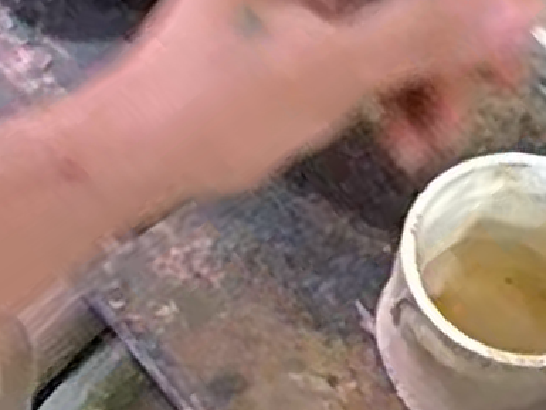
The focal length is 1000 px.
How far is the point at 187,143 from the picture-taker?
0.295m

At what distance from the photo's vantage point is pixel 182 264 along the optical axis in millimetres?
535

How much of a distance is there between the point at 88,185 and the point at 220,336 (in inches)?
9.26

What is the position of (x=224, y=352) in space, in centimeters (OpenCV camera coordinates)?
(-2.5, 7.7, 52.0)

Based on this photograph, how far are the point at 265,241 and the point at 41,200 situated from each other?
0.801 feet

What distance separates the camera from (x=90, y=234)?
0.321 m

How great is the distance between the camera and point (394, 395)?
1.648ft

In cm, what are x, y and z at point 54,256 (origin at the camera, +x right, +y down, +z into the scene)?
(-7.1, 1.7, 32.4)

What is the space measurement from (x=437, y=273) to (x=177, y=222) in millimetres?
144

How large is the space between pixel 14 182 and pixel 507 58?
149 millimetres

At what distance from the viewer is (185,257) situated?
0.536m

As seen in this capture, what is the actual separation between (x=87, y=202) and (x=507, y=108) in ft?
1.111

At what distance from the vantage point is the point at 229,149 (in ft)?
0.987

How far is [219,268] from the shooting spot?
0.536 metres

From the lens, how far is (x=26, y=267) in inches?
12.74

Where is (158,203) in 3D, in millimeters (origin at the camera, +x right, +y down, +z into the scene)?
(-37, 0, 321)

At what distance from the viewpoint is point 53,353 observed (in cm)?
94.0
